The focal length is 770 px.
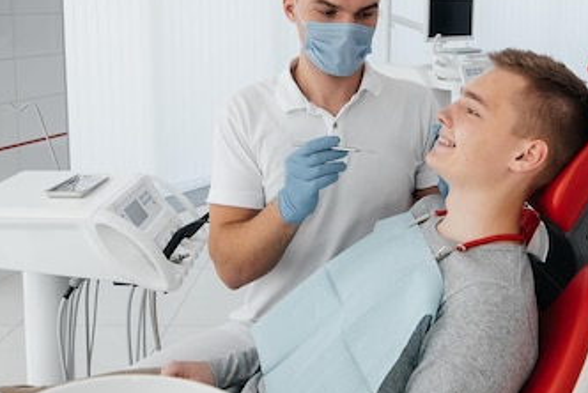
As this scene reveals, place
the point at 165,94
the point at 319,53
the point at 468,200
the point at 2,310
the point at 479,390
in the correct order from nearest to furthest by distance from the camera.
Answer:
the point at 479,390 < the point at 468,200 < the point at 319,53 < the point at 2,310 < the point at 165,94

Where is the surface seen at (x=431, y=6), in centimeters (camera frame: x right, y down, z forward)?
(86, -119, 471)

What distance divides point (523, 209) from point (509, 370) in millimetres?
376

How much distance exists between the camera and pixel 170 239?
159cm

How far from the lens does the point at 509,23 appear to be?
651 cm

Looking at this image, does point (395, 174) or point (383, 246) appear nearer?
point (383, 246)

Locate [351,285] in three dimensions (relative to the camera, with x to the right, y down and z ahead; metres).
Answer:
(0.10, 0.15, 1.30)

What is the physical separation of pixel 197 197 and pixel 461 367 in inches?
157

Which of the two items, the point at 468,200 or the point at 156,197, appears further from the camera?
the point at 156,197

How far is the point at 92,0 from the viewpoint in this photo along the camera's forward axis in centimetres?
398

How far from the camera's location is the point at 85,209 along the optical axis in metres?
1.50

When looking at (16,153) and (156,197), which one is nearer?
(156,197)

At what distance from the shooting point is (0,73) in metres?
3.20

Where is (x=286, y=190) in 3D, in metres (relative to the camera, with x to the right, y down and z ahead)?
(-0.01, -0.01, 1.42)

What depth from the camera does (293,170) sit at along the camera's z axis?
4.58 feet

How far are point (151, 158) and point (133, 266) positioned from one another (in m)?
3.22

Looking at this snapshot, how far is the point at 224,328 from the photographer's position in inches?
64.0

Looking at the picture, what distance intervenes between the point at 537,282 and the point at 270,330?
0.49m

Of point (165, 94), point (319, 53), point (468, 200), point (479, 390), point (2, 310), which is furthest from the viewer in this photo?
point (165, 94)

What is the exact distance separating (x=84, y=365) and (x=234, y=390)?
1339 millimetres

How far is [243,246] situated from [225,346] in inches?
8.2

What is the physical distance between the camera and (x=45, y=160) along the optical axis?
3.52 meters

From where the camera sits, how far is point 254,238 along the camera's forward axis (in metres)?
1.50
